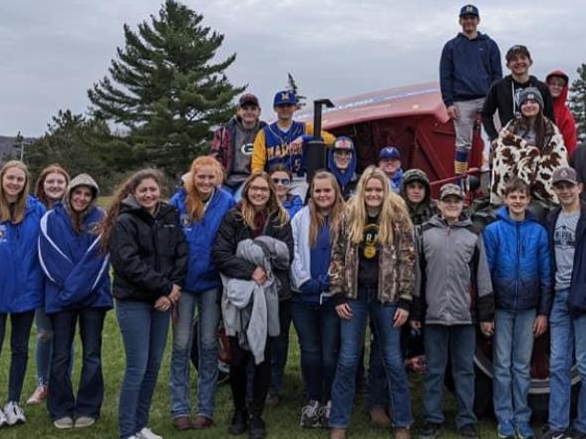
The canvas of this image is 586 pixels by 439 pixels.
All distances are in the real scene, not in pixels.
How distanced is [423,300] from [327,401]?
1.15m

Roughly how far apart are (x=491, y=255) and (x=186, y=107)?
1325 inches

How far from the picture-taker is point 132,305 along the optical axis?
5143 mm

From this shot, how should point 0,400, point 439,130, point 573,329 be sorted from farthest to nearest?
point 439,130, point 0,400, point 573,329

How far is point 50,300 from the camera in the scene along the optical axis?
560 centimetres

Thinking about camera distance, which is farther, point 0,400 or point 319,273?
point 0,400

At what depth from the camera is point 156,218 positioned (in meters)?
5.28

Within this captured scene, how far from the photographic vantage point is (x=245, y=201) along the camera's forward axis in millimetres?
5570

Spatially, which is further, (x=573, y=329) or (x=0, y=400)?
(x=0, y=400)

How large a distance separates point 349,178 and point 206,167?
4.94ft

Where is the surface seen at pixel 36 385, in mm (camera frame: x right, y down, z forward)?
(-2212, 1443, 7077)

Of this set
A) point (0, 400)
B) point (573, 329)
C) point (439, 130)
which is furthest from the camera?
point (439, 130)

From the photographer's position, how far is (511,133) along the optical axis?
237 inches

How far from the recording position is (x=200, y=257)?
5.56 m

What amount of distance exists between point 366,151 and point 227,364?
124 inches

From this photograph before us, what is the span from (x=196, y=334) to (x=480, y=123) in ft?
11.1

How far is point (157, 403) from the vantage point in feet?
21.5

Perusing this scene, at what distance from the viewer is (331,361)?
5.52 metres

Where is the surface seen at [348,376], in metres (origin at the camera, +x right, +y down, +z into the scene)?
(0.38, 1.07, 5.33)

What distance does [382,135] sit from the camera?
8.60 metres

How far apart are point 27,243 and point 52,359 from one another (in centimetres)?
83

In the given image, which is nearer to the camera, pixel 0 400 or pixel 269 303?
pixel 269 303

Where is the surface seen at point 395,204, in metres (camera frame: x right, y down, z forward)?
(0.69, -0.10, 5.26)
